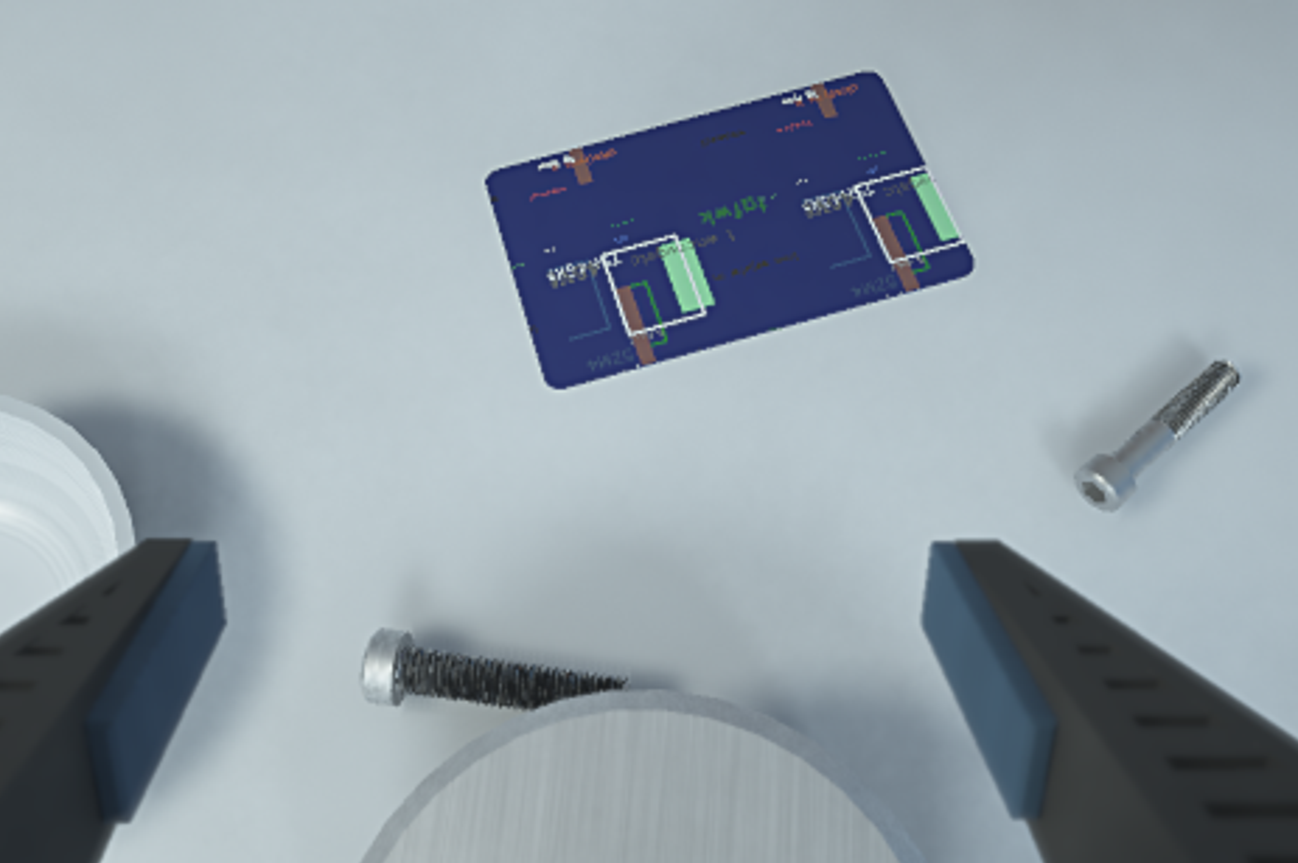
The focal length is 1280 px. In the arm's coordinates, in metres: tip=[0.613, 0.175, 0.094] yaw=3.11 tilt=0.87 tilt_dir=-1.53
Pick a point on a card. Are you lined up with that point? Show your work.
Card: at (721, 228)
Where the gripper would land if lowered straight down: (617, 746)
Gap right in the picture ≈ 0.021 m
Gap up in the picture ≈ 0.111 m
Picture right, in the arm's axes = (cos(yaw), sin(yaw)) = (cos(3.11), sin(3.11)) = (-1.000, 0.032)
Picture up, in the arm's axes = (-sin(yaw), cos(yaw)) = (-0.032, -1.000)
Move = gap right × picture right + gap up × picture up = 0.021 × (-1.000, 0.032) + 0.111 × (-0.032, -1.000) = (-0.025, -0.110) m
Target = tip + move = (0.613, 0.175) + (-0.025, -0.110) = (0.588, 0.065) m
Distance to move = √((-0.025)² + (-0.110)²) = 0.113 m
Lined up (within 0.02 m)? 0.113 ≥ 0.02, so no
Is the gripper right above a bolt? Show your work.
Bolt: at (466, 676)
Where the gripper would land if lowered straight down: (617, 746)
Gap right in the picture ≈ -0.026 m
Gap up in the picture ≈ 0.018 m
Picture right, in the arm's axes = (cos(yaw), sin(yaw)) = (cos(3.11), sin(3.11)) = (-1.000, 0.032)
Picture up, in the arm's axes = (-sin(yaw), cos(yaw)) = (-0.032, -1.000)
Move = gap right × picture right + gap up × picture up = -0.026 × (-1.000, 0.032) + 0.018 × (-0.032, -1.000) = (0.025, -0.019) m
Target = tip + move = (0.613, 0.175) + (0.025, -0.019) = (0.638, 0.156) m
Distance to move = √(0.025² + (-0.019)²) = 0.031 m
Lined up (within 0.02 m)? 0.031 ≥ 0.02, so no
